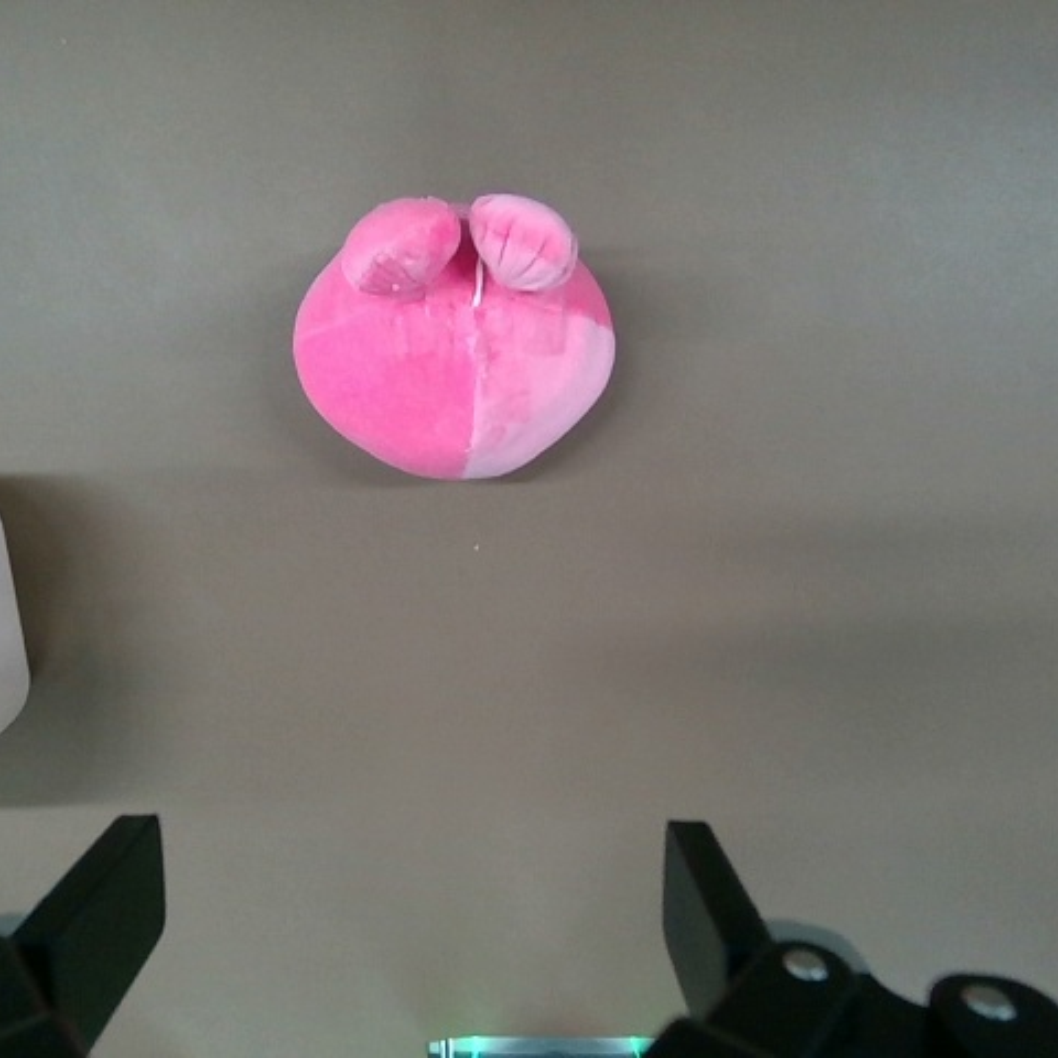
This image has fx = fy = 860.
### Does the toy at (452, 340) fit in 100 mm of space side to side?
nope

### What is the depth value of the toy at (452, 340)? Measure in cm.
That's 44.4 cm.

